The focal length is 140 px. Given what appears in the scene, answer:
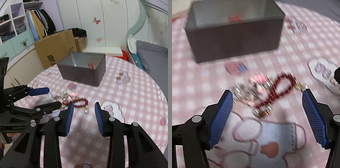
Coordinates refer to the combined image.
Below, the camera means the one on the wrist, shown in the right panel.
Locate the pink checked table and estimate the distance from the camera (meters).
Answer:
(177, 97), 0.168 meters

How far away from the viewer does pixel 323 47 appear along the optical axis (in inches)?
9.33

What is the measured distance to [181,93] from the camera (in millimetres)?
172

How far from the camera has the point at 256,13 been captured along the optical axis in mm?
247

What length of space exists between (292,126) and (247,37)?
5.17 inches

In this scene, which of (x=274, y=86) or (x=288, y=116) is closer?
(x=288, y=116)

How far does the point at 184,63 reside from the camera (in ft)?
0.656

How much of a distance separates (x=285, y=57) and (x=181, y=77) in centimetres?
16.6

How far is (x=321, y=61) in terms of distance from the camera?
8.54 inches

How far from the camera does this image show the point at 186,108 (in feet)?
0.532

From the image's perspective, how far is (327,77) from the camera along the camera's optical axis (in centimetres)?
19.8

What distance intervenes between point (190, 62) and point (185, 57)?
0.69 inches

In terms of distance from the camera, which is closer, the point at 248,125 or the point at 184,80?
the point at 248,125

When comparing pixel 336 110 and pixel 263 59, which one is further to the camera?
pixel 263 59

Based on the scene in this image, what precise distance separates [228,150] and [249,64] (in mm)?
125

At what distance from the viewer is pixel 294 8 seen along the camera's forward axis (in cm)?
31.9

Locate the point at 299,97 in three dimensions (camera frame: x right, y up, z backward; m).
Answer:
(0.058, -0.019, -0.180)

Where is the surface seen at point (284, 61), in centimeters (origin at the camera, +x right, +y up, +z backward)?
(4.4, 3.5, -21.2)
